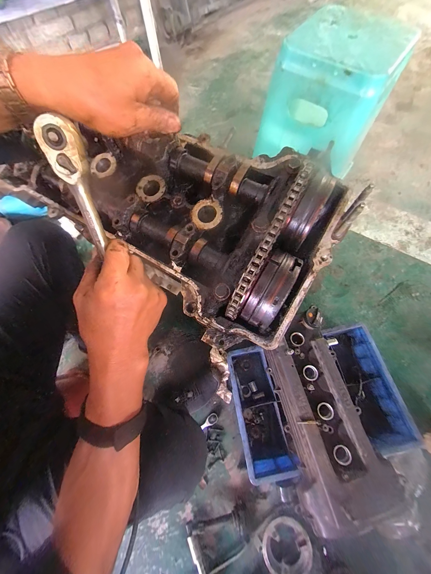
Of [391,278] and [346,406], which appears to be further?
[391,278]

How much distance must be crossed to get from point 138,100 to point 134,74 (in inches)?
0.72

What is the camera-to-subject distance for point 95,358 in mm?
200

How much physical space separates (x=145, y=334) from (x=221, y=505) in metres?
0.640

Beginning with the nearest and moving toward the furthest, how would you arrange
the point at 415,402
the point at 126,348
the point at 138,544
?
the point at 126,348
the point at 138,544
the point at 415,402

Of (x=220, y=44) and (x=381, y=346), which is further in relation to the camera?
(x=220, y=44)

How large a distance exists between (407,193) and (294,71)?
0.699 metres

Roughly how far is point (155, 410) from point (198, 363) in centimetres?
18.3

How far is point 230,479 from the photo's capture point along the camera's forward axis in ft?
1.890

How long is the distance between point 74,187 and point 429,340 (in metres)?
0.950

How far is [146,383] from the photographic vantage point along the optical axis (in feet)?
2.203

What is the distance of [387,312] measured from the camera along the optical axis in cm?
69.5

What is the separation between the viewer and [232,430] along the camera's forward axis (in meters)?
0.614

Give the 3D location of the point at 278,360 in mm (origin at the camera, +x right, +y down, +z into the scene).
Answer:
(169, 195, 543)

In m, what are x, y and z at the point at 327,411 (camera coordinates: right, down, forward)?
(0.264, 0.295, 0.482)

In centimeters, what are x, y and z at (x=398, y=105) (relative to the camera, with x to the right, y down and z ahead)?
(90.4, -89.4, 100.6)

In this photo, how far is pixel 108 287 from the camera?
178mm

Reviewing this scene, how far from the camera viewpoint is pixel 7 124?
203 millimetres

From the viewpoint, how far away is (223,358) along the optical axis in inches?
26.10

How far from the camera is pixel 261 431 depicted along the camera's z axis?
595 mm

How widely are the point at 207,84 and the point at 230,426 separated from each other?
170.3cm

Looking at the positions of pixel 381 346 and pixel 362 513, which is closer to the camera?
pixel 362 513

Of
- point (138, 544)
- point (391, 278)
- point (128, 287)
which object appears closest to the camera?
point (128, 287)
